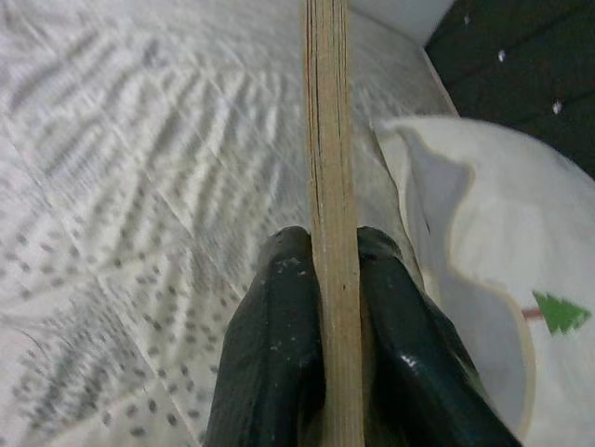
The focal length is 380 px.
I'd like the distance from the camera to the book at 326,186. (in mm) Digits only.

71

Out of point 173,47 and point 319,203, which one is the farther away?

point 173,47

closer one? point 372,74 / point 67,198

point 67,198

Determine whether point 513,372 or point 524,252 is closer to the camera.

point 513,372

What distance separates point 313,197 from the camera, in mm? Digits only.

72

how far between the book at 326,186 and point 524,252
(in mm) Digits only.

400

